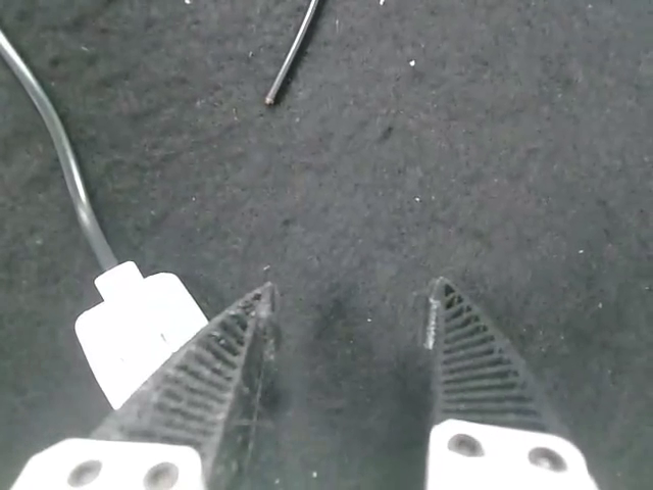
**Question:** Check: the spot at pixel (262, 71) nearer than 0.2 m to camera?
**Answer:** Yes.

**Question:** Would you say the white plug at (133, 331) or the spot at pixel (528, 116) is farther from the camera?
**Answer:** The spot at pixel (528, 116), it's more distant.

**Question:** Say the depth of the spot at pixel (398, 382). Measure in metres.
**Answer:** I'd estimate 0.148 m.

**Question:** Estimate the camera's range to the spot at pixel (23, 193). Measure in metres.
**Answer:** Around 0.141 m.

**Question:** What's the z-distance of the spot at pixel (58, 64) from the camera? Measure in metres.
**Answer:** Depth: 0.143 m.

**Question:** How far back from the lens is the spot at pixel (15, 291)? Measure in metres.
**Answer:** Depth: 0.140 m.

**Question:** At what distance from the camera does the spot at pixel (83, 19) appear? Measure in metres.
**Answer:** I'd estimate 0.145 m.

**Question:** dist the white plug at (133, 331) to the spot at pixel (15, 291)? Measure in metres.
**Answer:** Roughly 0.045 m in a straight line.

